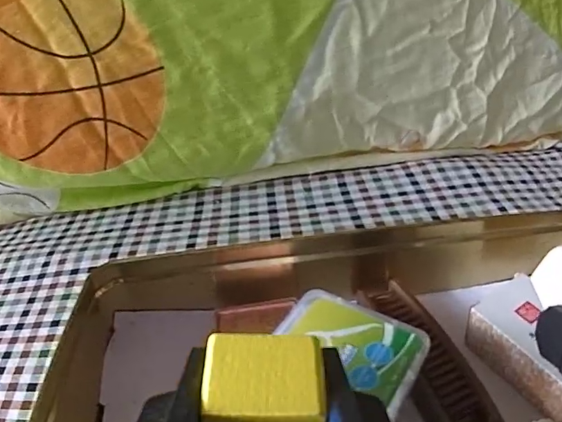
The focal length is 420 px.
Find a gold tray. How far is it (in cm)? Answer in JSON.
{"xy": [433, 257], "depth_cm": 19.6}
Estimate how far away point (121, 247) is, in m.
0.290
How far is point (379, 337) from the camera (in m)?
0.140
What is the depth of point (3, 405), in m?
0.185
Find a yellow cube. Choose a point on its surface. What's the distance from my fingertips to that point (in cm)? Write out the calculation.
Where the fingertips would meet: pixel (261, 364), depth ≈ 13.1 cm
Yellow cube: pixel (264, 404), depth ≈ 9.1 cm
Ahead = object depth - fingertip depth = 9.1 - 13.1 = -4.0 cm
Right of the fingertips ≈ 0.1 cm
Down from the fingertips ≈ -0.1 cm
Straight-line distance = sqrt(ahead^2 + right^2 + down^2) = sqrt((-4.0)^2 + 0.1^2 + (-0.1)^2) = 4.0 cm
